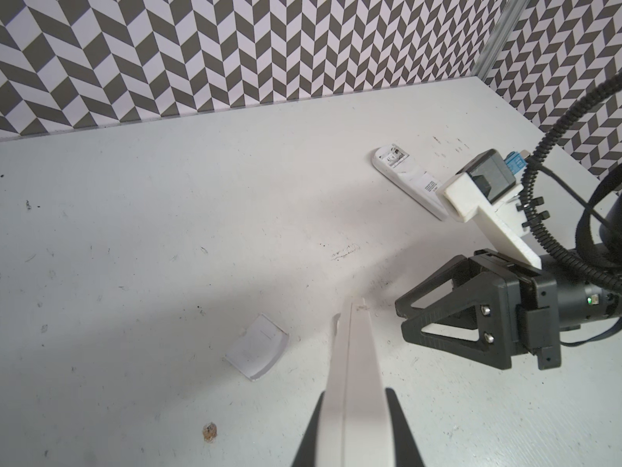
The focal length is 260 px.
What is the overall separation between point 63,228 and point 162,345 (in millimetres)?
162

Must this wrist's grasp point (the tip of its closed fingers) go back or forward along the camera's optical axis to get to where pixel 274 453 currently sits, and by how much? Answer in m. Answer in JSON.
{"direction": "forward", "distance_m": 0.115}

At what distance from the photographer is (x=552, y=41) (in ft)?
1.803

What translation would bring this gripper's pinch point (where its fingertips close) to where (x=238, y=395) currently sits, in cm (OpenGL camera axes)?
(-7.3, -7.2, -13.7)

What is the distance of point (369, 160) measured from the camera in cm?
42.3

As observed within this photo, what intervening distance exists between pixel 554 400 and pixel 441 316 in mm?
209

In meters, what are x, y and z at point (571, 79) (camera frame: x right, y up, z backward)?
(0.578, 0.323, -0.533)

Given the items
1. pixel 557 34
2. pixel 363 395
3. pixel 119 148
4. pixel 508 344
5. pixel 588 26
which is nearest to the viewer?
pixel 363 395

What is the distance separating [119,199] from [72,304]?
4.55 inches

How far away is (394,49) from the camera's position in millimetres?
528

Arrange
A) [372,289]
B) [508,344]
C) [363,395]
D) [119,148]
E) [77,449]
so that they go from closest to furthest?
[363,395] < [508,344] < [77,449] < [372,289] < [119,148]

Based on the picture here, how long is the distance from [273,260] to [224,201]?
0.322 feet

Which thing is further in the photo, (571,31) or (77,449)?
(571,31)

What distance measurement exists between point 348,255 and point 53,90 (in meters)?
0.392

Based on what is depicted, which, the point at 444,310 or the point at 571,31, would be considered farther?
the point at 571,31

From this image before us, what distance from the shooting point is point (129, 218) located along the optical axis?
317 mm

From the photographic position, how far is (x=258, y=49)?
0.427 metres

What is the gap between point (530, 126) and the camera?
0.558m

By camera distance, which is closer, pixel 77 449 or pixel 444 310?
pixel 444 310

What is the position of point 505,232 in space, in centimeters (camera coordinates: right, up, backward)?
(13.9, 0.1, -17.1)

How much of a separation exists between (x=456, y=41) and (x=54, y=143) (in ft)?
2.406

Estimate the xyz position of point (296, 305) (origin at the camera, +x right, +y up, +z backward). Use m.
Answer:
(-0.012, -0.072, -0.275)

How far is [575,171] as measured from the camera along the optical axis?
0.484 meters

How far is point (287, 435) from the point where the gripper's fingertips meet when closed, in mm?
160

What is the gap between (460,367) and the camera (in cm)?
25.1

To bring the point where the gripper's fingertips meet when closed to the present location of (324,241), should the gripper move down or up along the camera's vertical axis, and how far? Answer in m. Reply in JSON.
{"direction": "up", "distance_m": 0.046}

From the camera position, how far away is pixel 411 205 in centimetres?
37.6
